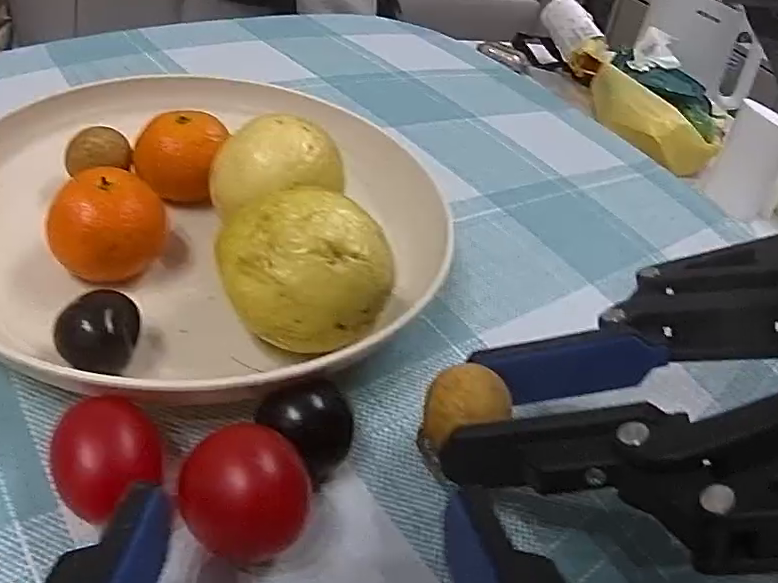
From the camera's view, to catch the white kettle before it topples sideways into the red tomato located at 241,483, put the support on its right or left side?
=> left
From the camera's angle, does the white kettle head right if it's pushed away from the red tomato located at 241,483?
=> yes
